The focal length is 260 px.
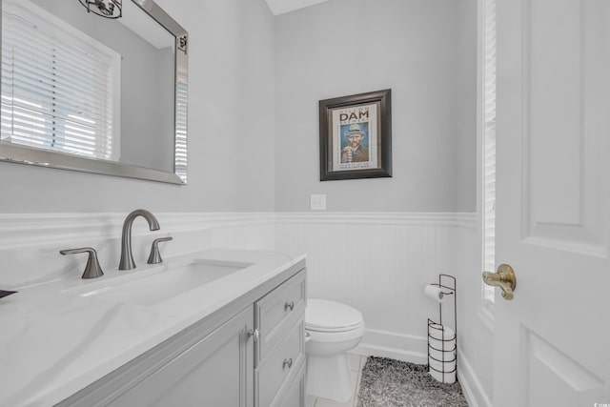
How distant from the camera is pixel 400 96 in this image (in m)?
1.81

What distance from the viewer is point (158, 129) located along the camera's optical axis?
1.10 metres

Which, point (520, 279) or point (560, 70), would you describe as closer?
point (560, 70)

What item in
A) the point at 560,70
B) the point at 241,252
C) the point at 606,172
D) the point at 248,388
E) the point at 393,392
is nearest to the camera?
the point at 606,172

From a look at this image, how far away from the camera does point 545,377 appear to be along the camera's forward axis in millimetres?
511

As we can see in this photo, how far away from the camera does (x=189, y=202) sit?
4.14ft

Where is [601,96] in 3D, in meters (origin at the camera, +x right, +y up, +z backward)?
(0.48, 0.17, -0.41)

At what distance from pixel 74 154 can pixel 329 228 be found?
5.00 ft

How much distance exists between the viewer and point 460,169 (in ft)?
5.23

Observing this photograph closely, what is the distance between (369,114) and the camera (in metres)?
1.87

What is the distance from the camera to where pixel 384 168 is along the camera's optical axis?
71.6 inches

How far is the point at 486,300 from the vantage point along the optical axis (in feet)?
3.97

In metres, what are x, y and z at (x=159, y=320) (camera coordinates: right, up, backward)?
(-0.27, -0.21, -0.47)

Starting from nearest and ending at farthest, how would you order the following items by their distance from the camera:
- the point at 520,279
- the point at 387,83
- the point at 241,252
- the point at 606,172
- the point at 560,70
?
the point at 606,172
the point at 560,70
the point at 520,279
the point at 241,252
the point at 387,83

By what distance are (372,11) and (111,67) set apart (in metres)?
1.78

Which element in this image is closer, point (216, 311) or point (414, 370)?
point (216, 311)

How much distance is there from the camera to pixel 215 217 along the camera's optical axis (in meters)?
1.43

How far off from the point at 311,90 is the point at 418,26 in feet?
2.77

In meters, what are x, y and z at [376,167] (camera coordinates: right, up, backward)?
(0.51, 0.26, -1.84)

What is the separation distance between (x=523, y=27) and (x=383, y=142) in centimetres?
123

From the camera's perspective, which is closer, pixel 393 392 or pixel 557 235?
pixel 557 235

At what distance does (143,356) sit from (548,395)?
751mm

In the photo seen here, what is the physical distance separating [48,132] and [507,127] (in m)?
1.25
